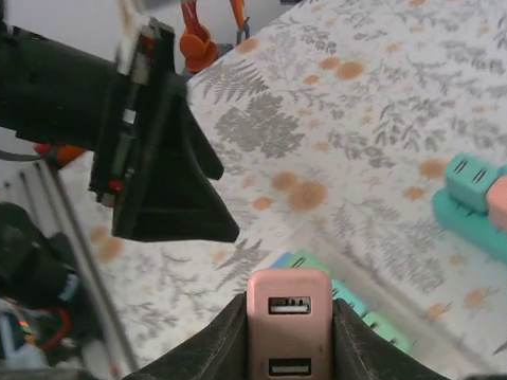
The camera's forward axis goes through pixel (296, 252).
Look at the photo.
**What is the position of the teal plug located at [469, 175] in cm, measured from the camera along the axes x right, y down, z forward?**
[14.1, -6.3, 33.8]

